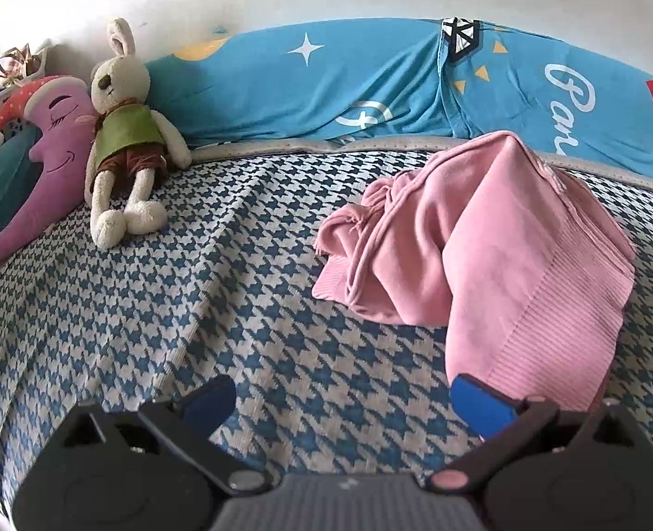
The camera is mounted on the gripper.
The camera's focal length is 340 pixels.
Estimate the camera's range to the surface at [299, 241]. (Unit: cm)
About 30.9 cm.
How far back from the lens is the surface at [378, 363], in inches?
8.3 in from the camera.
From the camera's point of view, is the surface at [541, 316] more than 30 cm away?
No
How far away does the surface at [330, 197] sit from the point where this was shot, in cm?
Maybe 34.9 cm.
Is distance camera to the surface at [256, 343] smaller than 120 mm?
No
